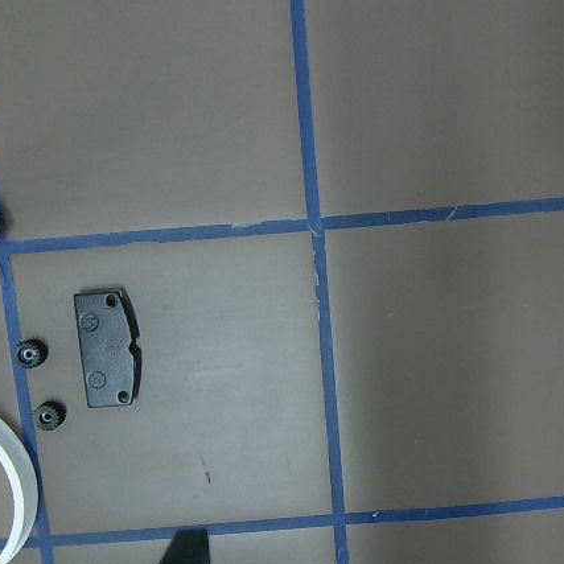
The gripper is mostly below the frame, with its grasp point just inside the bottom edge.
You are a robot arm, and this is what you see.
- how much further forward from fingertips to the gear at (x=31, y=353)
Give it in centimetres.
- 31.2 cm
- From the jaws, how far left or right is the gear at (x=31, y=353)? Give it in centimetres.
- 25.7 cm to the left
